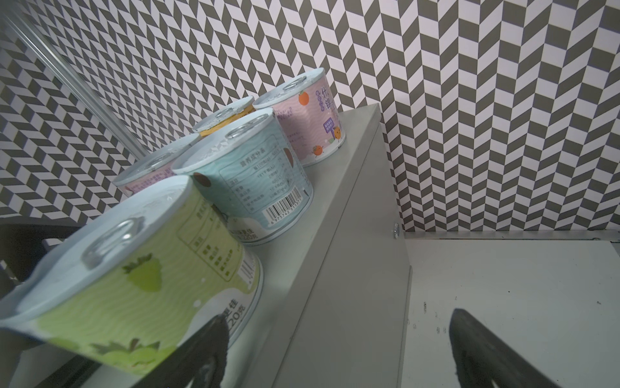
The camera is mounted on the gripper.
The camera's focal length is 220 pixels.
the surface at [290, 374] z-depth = 10.7 cm
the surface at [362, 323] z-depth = 19.1 cm
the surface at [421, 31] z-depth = 30.2 cm
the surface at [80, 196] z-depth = 57.5 cm
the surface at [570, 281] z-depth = 33.6 cm
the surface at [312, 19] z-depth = 33.4 cm
